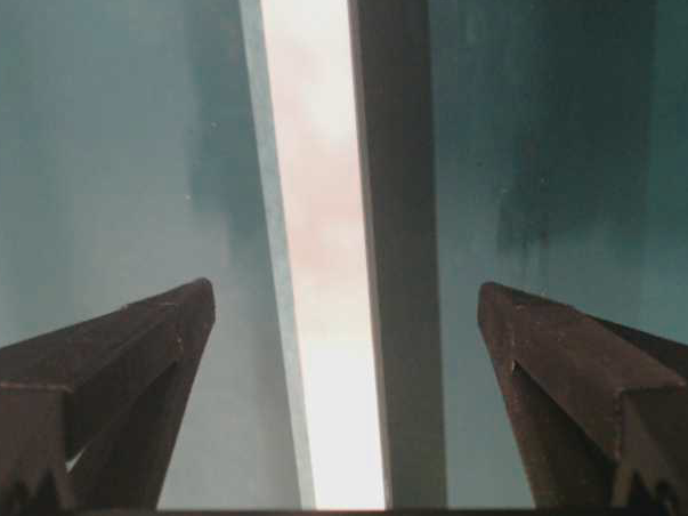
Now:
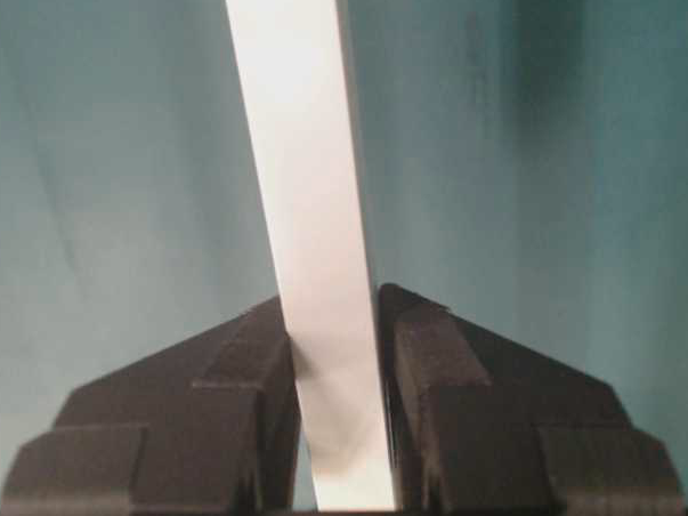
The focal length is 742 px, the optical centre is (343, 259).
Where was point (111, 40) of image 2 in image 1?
out of view
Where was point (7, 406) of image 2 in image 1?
out of view
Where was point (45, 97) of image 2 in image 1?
out of view
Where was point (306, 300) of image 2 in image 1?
moved
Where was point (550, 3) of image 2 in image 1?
[682, 107]
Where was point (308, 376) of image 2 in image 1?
moved
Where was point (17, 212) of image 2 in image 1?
out of view
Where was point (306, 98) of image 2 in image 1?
moved
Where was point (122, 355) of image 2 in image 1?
out of view
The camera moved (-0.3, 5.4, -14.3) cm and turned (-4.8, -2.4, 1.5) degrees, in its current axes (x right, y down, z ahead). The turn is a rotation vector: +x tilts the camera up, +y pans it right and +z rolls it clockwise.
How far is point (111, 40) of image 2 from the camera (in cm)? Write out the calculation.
Same point in image 1: out of view, so can't triangulate
Depth ≈ 32.0 cm
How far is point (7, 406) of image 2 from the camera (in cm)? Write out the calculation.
Same point in image 1: out of view, so can't triangulate
Depth ≈ 41.6 cm
